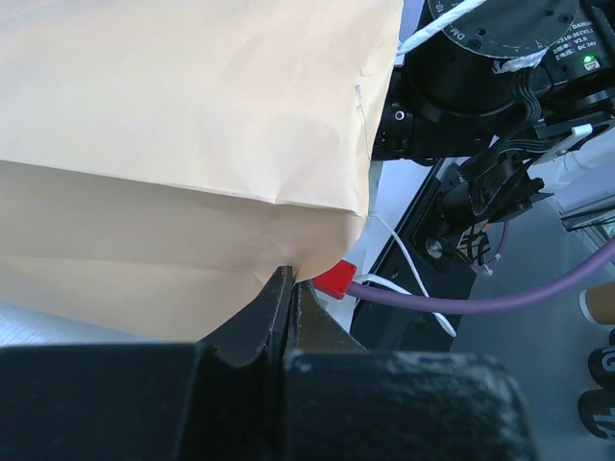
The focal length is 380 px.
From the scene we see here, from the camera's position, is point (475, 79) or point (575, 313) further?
point (575, 313)

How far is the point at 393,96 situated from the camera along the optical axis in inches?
8.23

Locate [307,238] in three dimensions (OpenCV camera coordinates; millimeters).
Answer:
(1, 1, 132)

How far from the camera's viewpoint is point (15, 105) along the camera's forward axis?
0.130 m

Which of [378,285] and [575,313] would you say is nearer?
[378,285]

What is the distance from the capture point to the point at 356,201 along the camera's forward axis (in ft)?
0.384

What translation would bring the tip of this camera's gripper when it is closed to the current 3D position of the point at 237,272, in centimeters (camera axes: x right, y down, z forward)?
(-2.4, -0.1, 1.0)

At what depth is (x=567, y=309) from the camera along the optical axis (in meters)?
0.653

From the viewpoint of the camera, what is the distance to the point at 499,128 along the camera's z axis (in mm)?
207

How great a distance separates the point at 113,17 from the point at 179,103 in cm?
5.2

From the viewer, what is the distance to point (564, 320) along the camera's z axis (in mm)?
636

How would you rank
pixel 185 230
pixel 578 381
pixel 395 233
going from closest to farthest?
pixel 185 230
pixel 395 233
pixel 578 381

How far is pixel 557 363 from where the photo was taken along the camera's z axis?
58.6 centimetres

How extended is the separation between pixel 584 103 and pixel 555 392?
1.704 feet

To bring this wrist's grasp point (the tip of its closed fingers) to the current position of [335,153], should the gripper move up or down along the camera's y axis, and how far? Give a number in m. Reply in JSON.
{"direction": "up", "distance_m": 0.043}

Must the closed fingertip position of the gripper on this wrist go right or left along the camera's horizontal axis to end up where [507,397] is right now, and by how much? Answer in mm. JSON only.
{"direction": "right", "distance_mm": 22}

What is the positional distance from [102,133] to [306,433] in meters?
0.132

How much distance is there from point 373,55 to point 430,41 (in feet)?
0.165

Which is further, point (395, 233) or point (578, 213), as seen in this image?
point (578, 213)

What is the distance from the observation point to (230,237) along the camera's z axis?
14.4cm

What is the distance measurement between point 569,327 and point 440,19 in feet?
2.179

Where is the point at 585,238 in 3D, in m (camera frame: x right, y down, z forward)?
(0.582, 0.008, 0.776)

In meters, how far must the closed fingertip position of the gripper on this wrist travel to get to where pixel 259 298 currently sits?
0.041

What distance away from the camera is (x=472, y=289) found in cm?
53.9

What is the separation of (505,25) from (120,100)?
16.0 centimetres

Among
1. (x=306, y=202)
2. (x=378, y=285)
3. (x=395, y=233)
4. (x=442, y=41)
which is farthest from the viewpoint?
(x=395, y=233)

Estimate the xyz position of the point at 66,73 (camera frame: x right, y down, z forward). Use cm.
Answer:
(-8.8, -5.9, 13.7)
